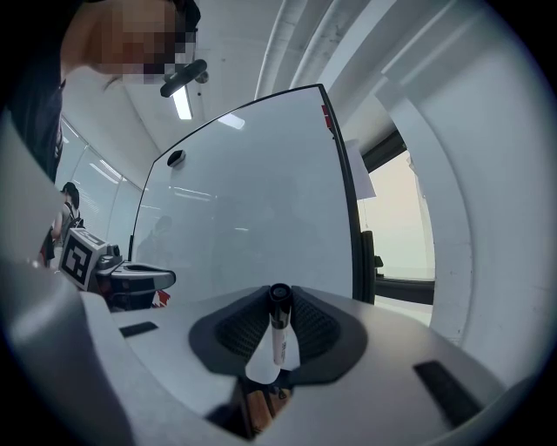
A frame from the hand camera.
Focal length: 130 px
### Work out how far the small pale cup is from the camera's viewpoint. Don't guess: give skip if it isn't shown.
skip

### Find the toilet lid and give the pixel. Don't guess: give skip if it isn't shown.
skip

